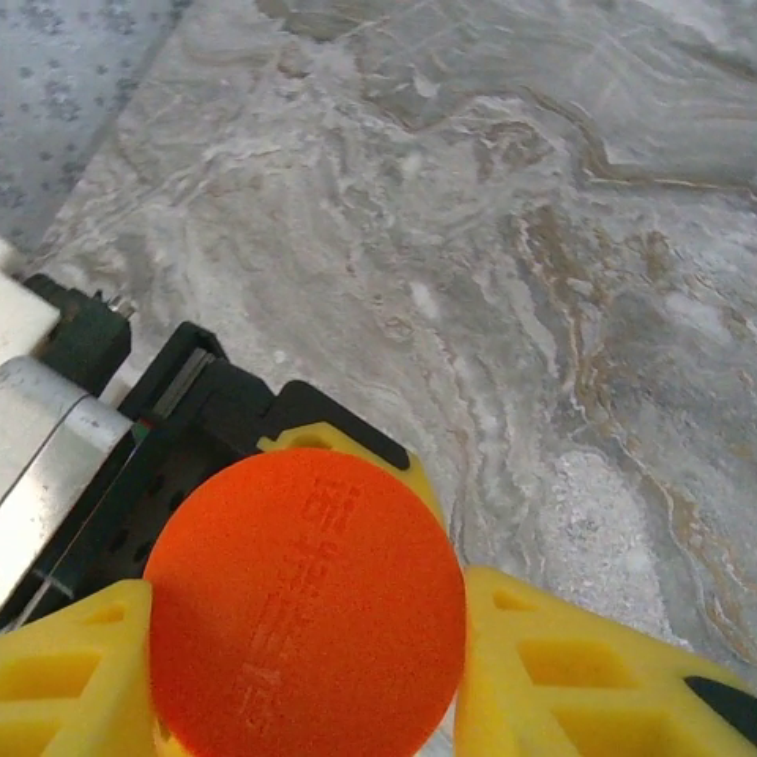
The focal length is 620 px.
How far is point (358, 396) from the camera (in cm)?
41.9
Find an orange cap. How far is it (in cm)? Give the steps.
Pixel: (303, 574)
Edges: (153, 603), (464, 603)
Span in the image = 464 - 153 = 311 px
Real span ≈ 4.3 cm
Depth = focal length × real span / span in the image = 620 × 4.3 / 311 = 8.6 cm
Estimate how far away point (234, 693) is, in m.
0.082
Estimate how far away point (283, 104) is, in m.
0.543
